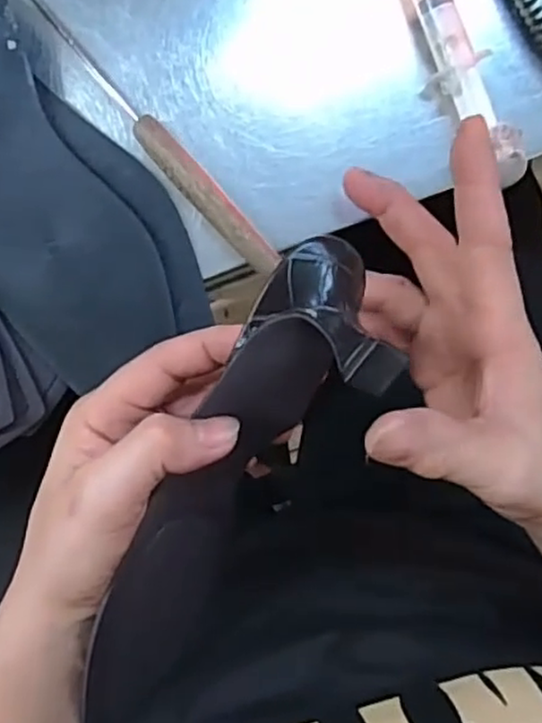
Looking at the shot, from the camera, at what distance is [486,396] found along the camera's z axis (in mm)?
268

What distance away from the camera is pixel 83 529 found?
9.92 inches

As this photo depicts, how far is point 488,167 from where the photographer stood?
25.8 cm

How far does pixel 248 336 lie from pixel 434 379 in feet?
0.35

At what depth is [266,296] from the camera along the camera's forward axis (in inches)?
10.14

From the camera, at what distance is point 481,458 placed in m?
0.25

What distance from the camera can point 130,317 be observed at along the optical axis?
1.146ft

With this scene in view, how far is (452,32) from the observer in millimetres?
321

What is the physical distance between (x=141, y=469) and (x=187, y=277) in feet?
0.43

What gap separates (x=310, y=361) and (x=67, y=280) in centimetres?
14.2

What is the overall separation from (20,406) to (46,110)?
0.14 m

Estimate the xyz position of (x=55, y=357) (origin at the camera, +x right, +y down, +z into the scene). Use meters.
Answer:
(-0.108, -0.003, 0.349)

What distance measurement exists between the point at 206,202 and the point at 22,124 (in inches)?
3.72

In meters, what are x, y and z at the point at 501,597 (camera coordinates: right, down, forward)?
(0.122, 0.124, 0.377)

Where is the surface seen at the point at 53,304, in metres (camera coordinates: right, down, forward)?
(-0.108, -0.029, 0.344)

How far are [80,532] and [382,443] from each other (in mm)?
112

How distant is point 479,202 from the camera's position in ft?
0.86

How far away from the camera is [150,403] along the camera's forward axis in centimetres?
28.2
